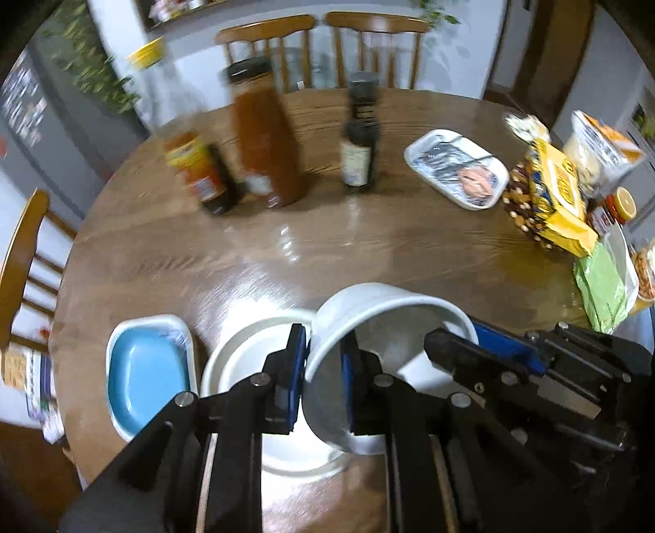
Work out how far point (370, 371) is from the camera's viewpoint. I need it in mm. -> Maybe 84mm.
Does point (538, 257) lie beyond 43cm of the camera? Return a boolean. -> False
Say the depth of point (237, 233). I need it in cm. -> Depth: 29.8cm.
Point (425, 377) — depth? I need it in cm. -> Close to 12.7cm.
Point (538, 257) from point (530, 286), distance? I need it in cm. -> Approximately 5.5cm.
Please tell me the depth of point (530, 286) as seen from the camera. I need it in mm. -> 246mm.
